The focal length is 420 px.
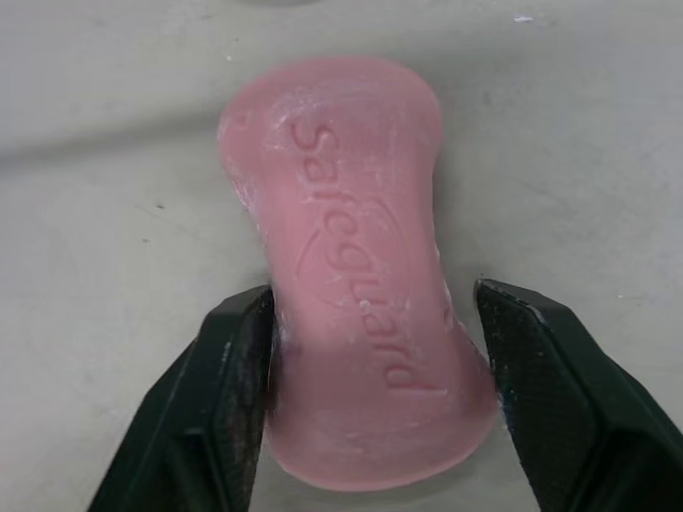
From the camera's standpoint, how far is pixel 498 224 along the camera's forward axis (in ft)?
0.339

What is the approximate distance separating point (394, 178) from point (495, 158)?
0.040 metres

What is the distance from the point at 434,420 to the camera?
0.258 ft

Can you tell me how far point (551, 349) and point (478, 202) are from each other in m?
0.045

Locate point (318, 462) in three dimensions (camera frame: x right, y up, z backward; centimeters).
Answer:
(-0.5, -3.8, -7.7)

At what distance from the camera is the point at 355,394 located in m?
0.079

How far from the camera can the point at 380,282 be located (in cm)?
8.0

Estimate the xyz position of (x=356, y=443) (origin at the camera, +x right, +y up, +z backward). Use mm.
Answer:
(2, -35, -77)

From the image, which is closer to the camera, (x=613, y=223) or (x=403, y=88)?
(x=403, y=88)

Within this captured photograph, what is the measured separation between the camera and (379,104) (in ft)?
0.258

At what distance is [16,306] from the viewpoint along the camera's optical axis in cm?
9.8

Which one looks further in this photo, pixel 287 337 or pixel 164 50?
pixel 164 50

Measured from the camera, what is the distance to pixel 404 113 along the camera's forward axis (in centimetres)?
7.9

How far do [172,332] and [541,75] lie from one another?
0.115 m

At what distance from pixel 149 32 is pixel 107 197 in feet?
0.148

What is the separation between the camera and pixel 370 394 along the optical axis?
3.09 inches

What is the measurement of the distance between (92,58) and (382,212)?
8.7 centimetres

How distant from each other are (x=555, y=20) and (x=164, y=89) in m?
0.106

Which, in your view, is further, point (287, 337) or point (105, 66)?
point (105, 66)

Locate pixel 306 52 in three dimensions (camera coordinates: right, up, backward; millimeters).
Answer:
(-10, 53, -108)

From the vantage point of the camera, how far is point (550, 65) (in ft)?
0.362
